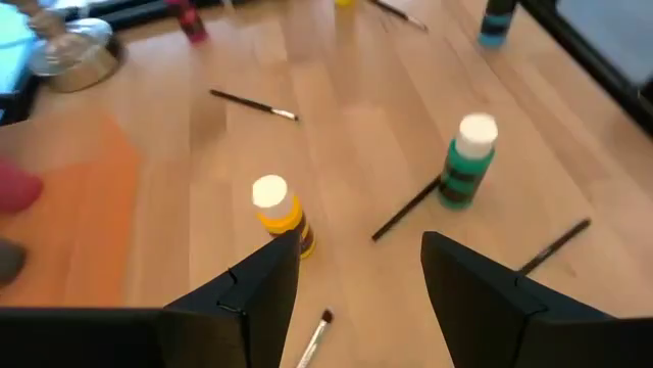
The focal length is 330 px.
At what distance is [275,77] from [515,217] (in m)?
0.330

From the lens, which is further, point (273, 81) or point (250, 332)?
point (273, 81)

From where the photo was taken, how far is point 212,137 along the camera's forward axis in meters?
0.402

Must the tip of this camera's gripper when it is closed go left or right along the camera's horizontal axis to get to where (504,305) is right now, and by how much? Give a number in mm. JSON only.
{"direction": "right", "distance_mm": 24}

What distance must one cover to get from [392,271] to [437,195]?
0.088 meters

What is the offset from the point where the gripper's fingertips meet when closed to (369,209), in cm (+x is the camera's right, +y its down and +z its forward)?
(2.9, 0.2, 21.4)

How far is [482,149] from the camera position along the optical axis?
23.5cm

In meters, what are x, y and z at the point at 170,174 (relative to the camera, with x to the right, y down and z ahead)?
(-0.184, -0.015, 0.381)

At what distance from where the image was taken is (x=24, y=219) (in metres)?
0.375

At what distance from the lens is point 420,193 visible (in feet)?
1.045

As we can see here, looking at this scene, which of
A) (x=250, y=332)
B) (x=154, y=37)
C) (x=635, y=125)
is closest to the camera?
(x=250, y=332)

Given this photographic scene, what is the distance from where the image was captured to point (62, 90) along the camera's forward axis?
48.4 centimetres

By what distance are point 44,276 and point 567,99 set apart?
584 mm

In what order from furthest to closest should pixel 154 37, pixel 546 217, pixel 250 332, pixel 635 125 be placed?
pixel 154 37, pixel 635 125, pixel 546 217, pixel 250 332

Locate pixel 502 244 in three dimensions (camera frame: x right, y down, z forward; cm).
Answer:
(15.2, 5.0, 28.8)

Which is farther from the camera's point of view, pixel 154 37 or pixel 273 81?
pixel 154 37

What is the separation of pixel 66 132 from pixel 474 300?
540mm

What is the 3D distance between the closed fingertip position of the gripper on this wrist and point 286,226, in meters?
0.145

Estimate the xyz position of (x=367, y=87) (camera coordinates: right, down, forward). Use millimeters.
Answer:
(47, -123, 408)

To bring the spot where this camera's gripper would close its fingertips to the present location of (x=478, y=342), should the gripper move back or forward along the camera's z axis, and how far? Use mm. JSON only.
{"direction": "back", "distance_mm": 37}

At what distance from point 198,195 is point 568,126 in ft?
1.312

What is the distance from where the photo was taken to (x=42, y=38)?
46.8cm

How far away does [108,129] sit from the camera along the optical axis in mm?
434

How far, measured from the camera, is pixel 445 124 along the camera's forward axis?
0.363 m

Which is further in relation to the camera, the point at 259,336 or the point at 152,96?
the point at 152,96

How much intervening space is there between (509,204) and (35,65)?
647 mm

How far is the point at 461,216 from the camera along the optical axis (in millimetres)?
307
